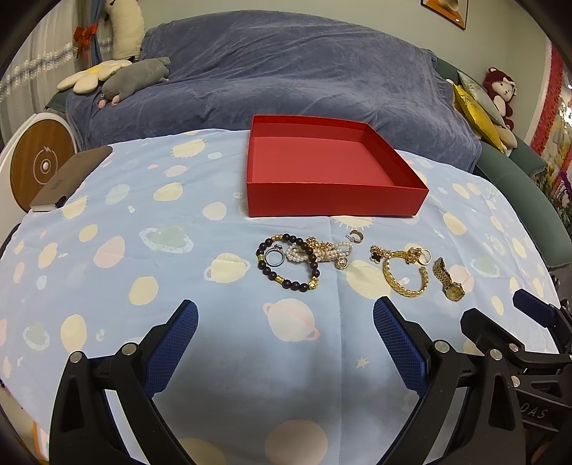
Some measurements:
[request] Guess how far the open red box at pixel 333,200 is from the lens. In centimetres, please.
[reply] Close to 25.6 centimetres.
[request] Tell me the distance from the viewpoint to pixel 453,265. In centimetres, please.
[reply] 24.0 centimetres.
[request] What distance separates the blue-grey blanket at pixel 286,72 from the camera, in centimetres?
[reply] Around 91.7 centimetres.
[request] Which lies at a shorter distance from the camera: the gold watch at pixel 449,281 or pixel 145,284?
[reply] Pixel 145,284, by the look of it.
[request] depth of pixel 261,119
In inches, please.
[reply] About 15.1 inches from the camera.
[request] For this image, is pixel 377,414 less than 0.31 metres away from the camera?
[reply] Yes.
